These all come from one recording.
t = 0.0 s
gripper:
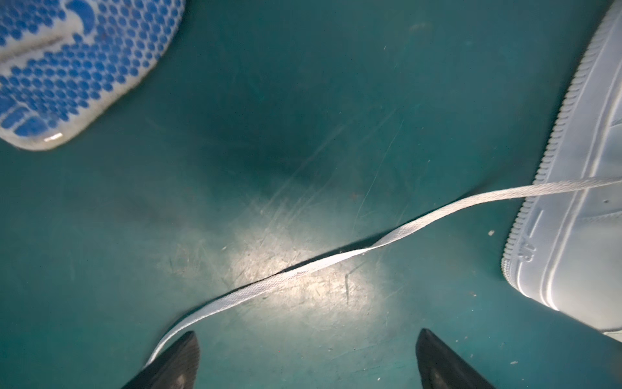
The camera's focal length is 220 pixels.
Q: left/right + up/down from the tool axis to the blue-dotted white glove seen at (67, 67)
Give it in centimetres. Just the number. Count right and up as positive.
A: [-11.1, +9.8]
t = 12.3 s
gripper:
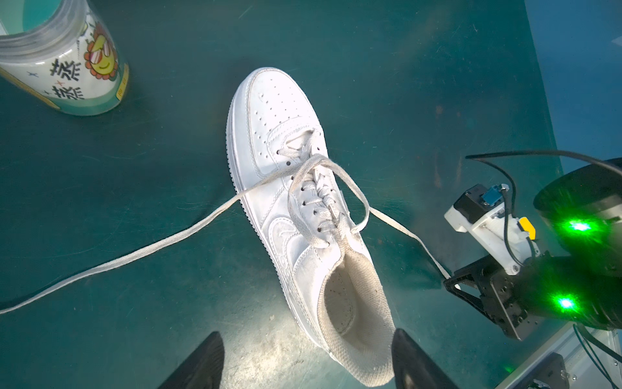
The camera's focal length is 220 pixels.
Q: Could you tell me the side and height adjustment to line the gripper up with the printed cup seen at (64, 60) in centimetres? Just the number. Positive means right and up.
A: [-15.8, +10.6]
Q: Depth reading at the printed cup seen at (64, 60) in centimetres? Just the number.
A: 14.4
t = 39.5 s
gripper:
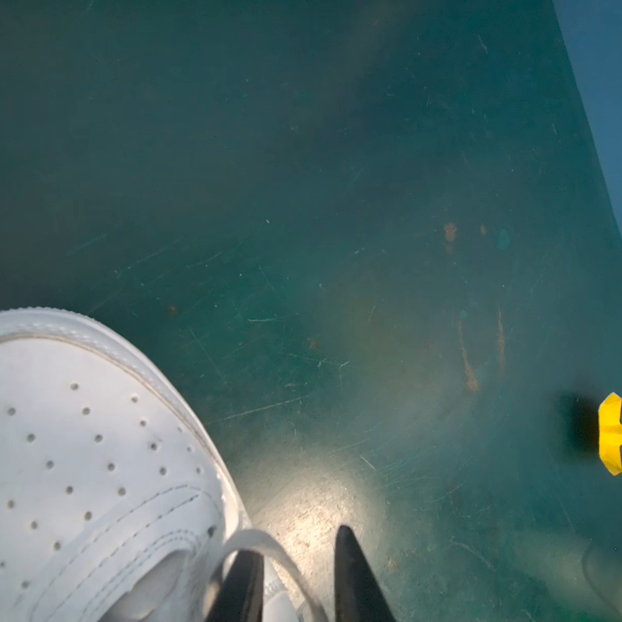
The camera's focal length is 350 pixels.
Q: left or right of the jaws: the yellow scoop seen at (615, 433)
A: right
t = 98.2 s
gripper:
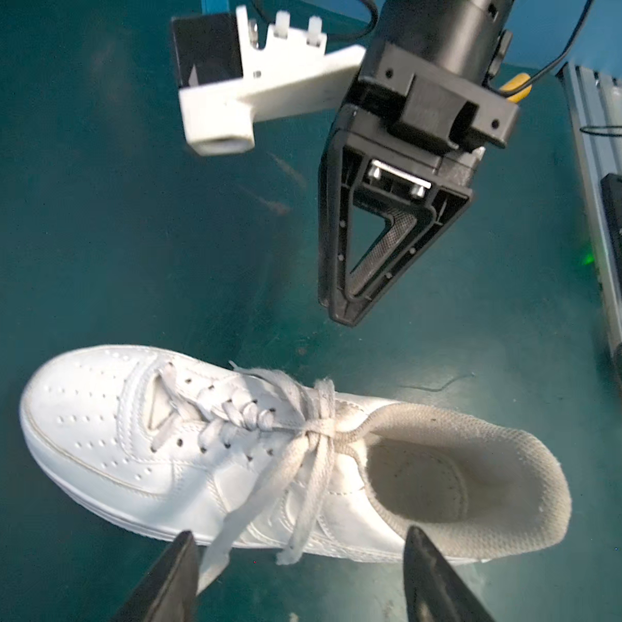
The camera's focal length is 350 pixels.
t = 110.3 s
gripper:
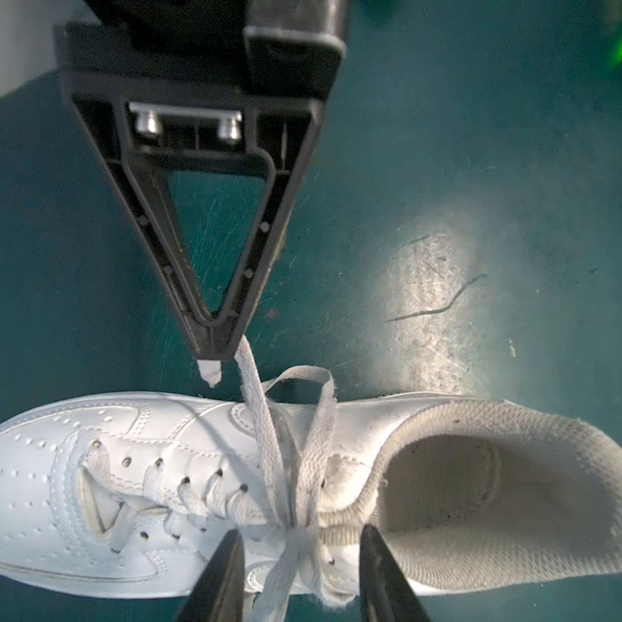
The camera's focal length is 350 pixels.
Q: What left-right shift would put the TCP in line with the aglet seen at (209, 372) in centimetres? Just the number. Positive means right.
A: -3.4
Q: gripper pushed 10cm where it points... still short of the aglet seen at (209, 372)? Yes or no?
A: No
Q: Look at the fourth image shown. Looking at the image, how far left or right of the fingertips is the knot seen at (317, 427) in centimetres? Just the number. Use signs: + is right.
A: +1.0
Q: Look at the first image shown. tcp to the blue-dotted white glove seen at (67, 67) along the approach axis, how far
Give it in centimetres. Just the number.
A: 5.9
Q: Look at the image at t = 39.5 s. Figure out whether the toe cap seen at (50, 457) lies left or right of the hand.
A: left
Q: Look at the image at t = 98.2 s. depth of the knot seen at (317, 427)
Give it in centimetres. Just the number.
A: 16.4
